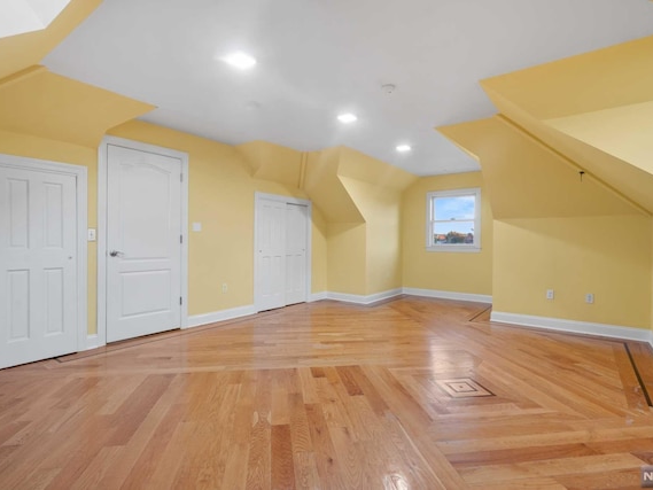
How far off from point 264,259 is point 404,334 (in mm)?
2402

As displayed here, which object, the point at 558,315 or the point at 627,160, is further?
the point at 558,315

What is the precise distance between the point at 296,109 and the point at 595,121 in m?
2.47

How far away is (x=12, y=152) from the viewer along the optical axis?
279 cm

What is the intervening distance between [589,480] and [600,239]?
328 cm

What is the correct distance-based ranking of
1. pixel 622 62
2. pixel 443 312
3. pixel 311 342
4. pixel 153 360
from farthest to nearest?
pixel 443 312
pixel 311 342
pixel 153 360
pixel 622 62

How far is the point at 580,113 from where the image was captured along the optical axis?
2460 mm

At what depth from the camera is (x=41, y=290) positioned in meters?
2.96

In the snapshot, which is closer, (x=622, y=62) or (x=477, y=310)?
(x=622, y=62)

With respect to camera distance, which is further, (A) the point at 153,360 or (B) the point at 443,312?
(B) the point at 443,312

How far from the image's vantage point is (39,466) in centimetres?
156

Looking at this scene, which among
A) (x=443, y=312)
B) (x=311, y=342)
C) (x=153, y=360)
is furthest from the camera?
(x=443, y=312)

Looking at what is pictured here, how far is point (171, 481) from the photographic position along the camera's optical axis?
1469 millimetres

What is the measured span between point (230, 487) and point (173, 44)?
2.55 m

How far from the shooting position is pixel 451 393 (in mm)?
2356

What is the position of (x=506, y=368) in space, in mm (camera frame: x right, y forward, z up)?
(1555, 2804, -1070)

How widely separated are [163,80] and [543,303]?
15.8 ft

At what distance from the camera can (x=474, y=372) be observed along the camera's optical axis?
2.73 meters

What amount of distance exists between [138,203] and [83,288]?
1027 mm

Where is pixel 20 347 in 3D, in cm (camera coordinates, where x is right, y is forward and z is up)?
(-267, 284, -89)

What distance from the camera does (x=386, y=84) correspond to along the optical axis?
8.72ft

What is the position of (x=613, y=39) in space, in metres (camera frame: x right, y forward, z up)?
(1.77, 2.00, 1.27)

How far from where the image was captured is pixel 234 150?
14.9 ft
